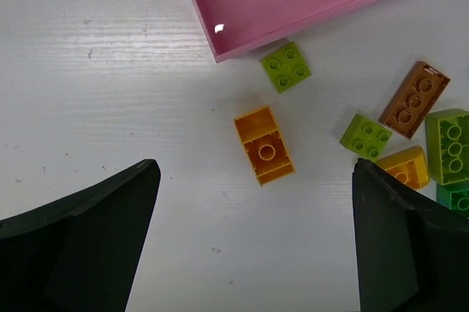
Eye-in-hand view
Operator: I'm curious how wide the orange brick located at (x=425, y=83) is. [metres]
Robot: 0.035 m
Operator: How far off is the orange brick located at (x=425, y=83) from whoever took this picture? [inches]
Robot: 11.8 in
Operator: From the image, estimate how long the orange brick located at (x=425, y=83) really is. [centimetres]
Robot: 6.5 cm
